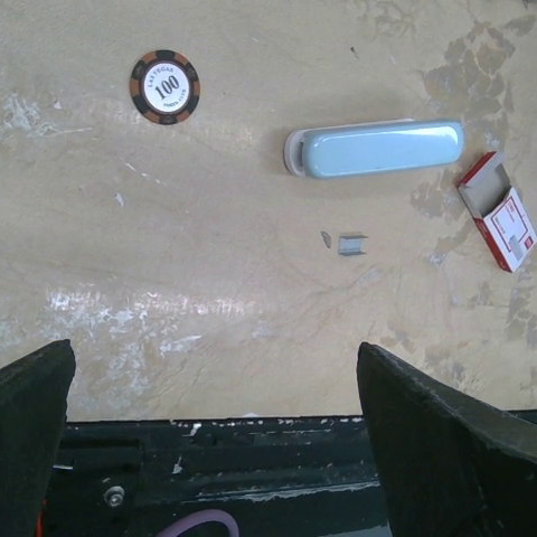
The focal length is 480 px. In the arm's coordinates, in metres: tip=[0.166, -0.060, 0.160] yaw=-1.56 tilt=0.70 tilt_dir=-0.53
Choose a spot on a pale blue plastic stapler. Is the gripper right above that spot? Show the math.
Pale blue plastic stapler: pixel (399, 144)
Going straight down, the gripper lands at: (122, 250)
Offset right in the image ≈ 0.159 m
Offset up in the image ≈ 0.062 m
Image right, in the arm's axes = (cos(yaw), sin(yaw)) = (cos(-1.56), sin(-1.56)) = (0.011, -1.000)
Image up, in the arm's axes = (-sin(yaw), cos(yaw)) = (1.000, 0.011)
Move = offset right × image right + offset up × image up = 0.159 × (0.011, -1.000) + 0.062 × (1.000, 0.011) = (0.064, -0.158) m
Goal = tip + move = (0.166, -0.060) + (0.064, -0.158) = (0.230, -0.218) m
Length of the move = √(0.064² + (-0.158)²) = 0.170 m
Lined up (within 0.02 m)? 0.170 ≥ 0.02, so no
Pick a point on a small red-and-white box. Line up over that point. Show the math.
Small red-and-white box: pixel (489, 195)
Going straight down, the gripper lands at: (122, 250)
Offset right in the image ≈ 0.295 m
Offset up in the image ≈ 0.024 m
Image right, in the arm's axes = (cos(yaw), sin(yaw)) = (cos(-1.56), sin(-1.56)) = (0.011, -1.000)
Image up, in the arm's axes = (-sin(yaw), cos(yaw)) = (1.000, 0.011)
Move = offset right × image right + offset up × image up = 0.295 × (0.011, -1.000) + 0.024 × (1.000, 0.011) = (0.027, -0.295) m
Goal = tip + move = (0.166, -0.060) + (0.027, -0.295) = (0.193, -0.355) m
Length of the move = √(0.027² + (-0.295)²) = 0.296 m
Already lined up (within 0.02 m)? 0.296 ≥ 0.02, so no
